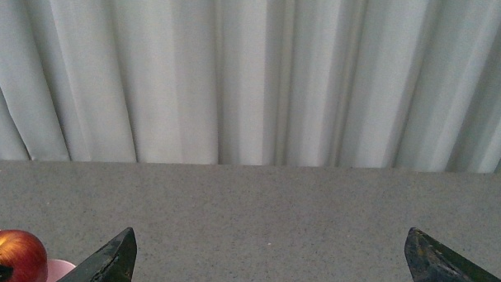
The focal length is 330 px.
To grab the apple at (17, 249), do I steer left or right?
Left.

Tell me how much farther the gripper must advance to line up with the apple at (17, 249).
13.4 centimeters.

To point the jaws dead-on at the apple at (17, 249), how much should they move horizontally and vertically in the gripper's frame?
20.2 centimeters to the left; 14.1 centimeters down.

